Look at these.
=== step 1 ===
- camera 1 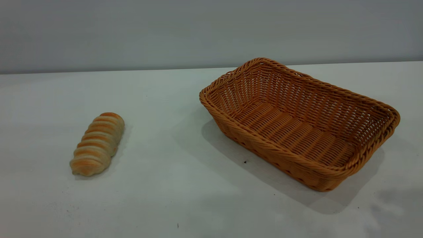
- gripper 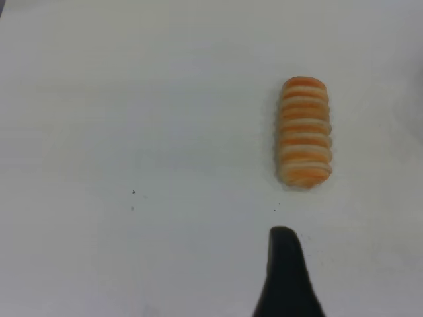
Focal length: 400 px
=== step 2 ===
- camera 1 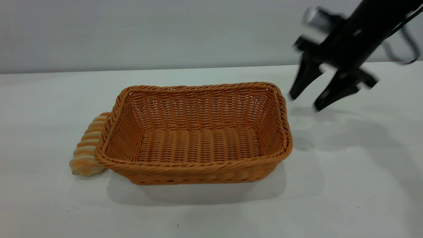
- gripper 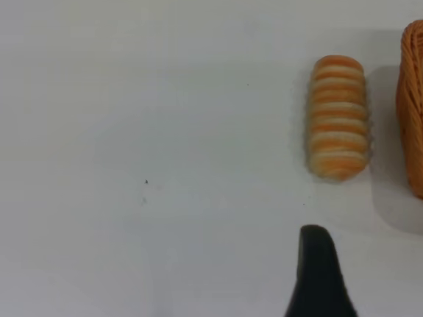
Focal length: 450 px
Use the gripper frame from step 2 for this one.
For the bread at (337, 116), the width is 3 inches.
